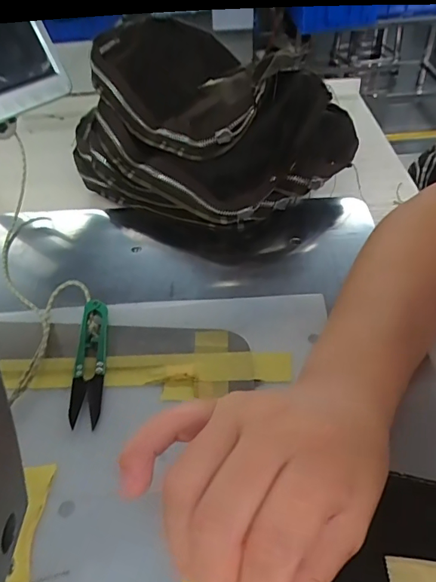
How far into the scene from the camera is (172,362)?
32.1cm

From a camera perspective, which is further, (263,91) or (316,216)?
(316,216)

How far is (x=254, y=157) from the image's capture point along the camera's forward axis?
0.402m

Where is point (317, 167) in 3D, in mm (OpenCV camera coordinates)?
(90, -111, 408)

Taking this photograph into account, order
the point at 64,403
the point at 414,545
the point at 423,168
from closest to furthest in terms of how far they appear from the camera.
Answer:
the point at 414,545
the point at 64,403
the point at 423,168

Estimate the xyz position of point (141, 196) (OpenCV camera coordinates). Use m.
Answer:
(-0.079, -0.097, 0.466)

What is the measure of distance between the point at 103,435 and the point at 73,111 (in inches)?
23.37

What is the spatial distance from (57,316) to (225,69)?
1.265 feet

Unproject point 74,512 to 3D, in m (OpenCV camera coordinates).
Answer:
(-0.081, 0.125, 0.256)

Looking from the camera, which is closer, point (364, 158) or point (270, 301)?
point (270, 301)

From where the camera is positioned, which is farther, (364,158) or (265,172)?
(364,158)

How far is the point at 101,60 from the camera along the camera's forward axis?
480 millimetres

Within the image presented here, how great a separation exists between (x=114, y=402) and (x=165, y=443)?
143 millimetres

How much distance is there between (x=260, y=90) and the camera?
383 millimetres

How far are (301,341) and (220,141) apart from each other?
188mm

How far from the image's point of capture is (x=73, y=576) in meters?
0.232

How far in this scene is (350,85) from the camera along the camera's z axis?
2.363 ft

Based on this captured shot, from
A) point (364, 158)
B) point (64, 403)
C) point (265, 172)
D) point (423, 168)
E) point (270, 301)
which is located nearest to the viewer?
point (64, 403)

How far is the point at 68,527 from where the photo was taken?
25.0 centimetres

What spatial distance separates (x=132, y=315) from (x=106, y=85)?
0.871 feet

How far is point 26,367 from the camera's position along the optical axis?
32.4 centimetres

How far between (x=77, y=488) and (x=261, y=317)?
0.570ft

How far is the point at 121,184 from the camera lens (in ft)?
1.550
